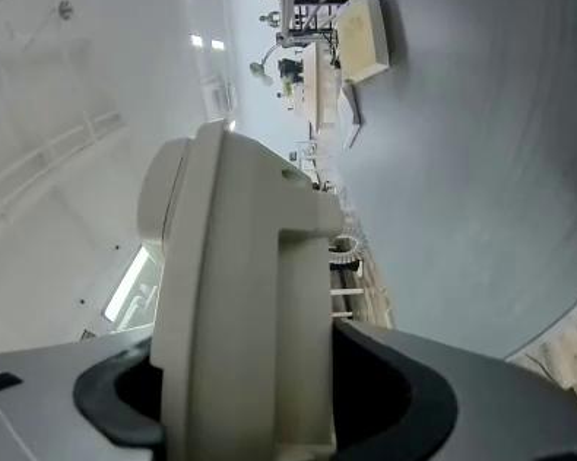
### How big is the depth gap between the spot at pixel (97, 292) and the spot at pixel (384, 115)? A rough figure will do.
Approx. 1.6m.

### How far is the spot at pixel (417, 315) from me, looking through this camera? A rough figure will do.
Approx. 0.5m.

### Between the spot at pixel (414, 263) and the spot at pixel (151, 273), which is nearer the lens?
The spot at pixel (414, 263).

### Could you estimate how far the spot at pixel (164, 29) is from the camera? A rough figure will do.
Approx. 1.8m.

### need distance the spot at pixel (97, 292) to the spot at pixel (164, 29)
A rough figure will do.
Approx. 3.5m.

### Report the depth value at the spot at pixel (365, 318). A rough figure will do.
Approx. 3.1m.

